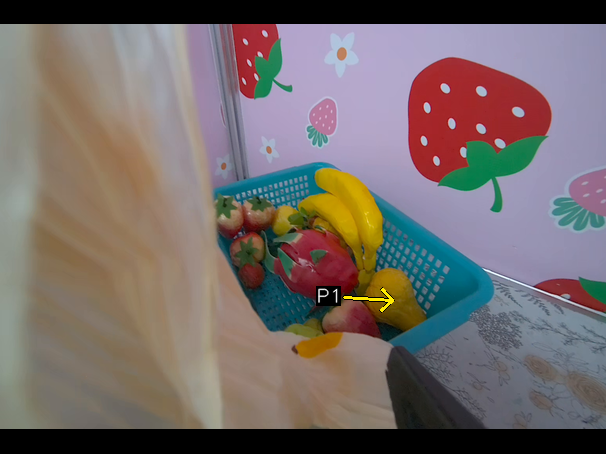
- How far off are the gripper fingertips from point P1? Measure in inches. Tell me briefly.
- Point P1 is 10.5 in away.
